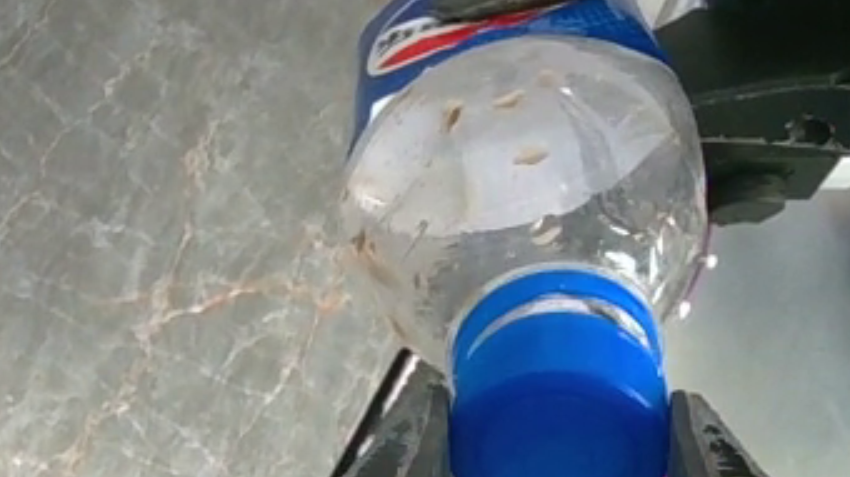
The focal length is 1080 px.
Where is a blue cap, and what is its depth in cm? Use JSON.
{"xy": [561, 383], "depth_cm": 13.4}
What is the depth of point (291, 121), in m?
0.444
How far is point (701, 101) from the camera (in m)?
0.247
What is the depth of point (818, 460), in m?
0.749
